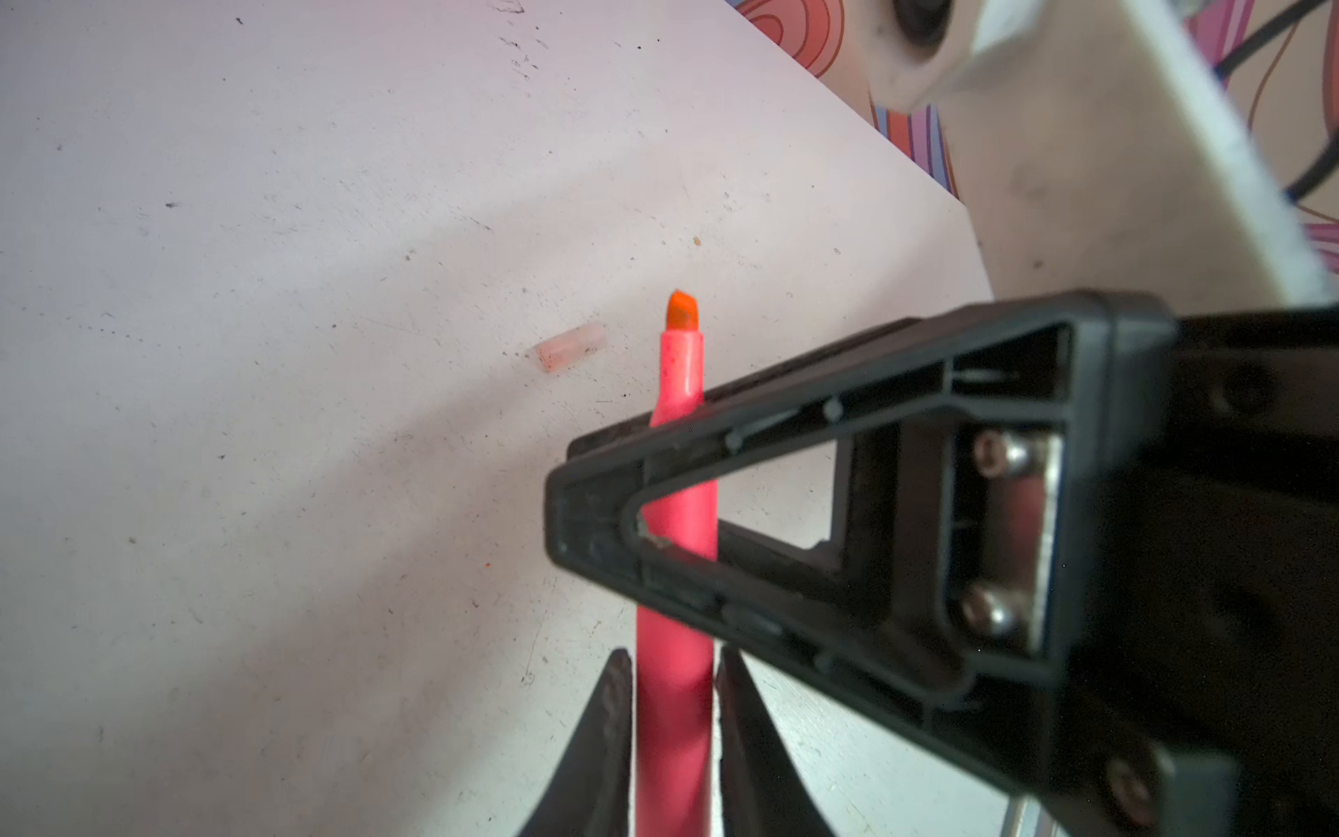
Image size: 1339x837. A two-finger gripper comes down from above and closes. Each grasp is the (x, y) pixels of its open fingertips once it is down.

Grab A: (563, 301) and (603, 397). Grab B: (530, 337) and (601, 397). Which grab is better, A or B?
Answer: A

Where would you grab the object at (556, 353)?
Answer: [[549, 308], [603, 391]]

